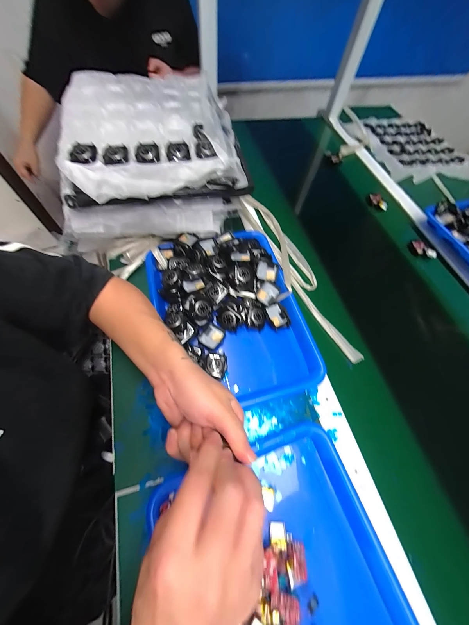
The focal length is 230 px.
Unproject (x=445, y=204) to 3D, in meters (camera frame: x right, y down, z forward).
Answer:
(0.509, -0.261, 0.543)

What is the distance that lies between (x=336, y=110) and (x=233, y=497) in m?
1.080

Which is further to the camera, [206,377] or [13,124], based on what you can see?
[13,124]

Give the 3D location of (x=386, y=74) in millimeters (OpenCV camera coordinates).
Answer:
(727, -1138, 1080)

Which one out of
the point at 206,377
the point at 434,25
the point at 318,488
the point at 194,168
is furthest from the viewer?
the point at 434,25

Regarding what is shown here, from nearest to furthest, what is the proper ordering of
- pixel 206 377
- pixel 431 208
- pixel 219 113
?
pixel 206 377
pixel 219 113
pixel 431 208

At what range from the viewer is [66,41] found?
0.707m

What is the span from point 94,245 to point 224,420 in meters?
0.447

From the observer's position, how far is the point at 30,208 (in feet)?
3.582

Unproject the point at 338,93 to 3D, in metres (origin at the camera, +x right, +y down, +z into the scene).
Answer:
(0.325, -0.684, 0.704)

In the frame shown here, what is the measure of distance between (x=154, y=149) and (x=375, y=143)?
0.693 meters

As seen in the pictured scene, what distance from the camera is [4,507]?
0.685ft

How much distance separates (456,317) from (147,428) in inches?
31.30

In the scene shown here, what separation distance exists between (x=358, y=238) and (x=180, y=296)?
19.60 inches

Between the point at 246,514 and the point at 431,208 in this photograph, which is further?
the point at 431,208

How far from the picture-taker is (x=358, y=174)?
64.7 cm

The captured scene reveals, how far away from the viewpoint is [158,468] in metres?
0.309

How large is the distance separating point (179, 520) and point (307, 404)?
264 mm

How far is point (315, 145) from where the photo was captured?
80.5 cm

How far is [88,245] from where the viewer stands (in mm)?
461

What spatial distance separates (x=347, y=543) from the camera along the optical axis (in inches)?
10.92

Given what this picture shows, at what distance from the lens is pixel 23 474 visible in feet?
0.766

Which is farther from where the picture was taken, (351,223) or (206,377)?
(351,223)
